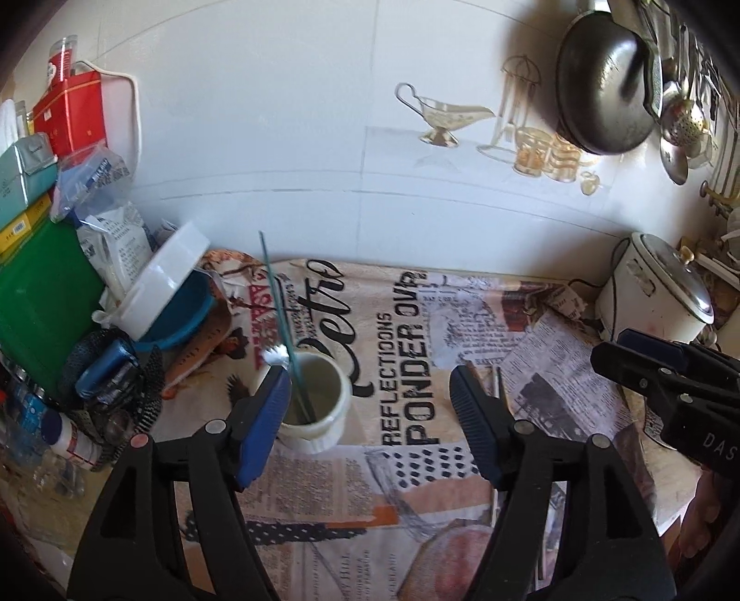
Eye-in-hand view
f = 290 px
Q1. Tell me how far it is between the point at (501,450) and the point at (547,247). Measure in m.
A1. Straight line: 0.486 m.

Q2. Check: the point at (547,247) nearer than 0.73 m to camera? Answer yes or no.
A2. Yes

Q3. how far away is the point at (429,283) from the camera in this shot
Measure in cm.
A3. It's 44.0 cm away.

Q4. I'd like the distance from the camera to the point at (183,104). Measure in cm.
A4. Looks like 25.2 cm.

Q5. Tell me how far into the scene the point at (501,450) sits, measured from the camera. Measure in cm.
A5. The camera is 6.7 cm from the point at (501,450).

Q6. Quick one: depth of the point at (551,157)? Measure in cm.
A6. Maybe 32.5 cm.

